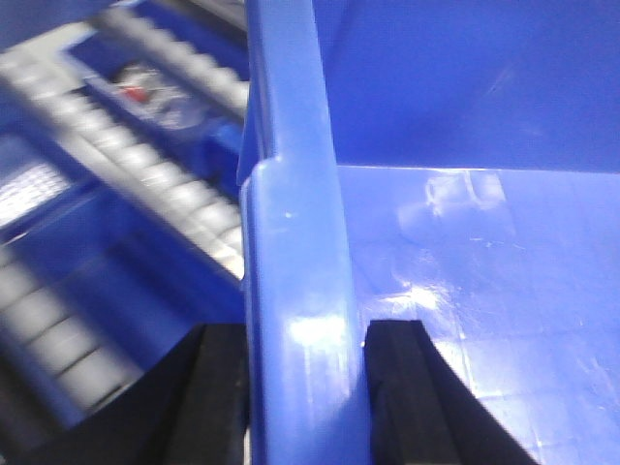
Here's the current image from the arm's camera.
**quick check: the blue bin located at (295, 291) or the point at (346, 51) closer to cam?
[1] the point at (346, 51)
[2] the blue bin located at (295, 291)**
[2] the blue bin located at (295, 291)

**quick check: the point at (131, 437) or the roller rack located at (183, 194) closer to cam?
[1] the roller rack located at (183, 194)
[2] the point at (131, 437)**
[2] the point at (131, 437)

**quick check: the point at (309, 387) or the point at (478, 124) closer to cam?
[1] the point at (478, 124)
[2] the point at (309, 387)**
[2] the point at (309, 387)

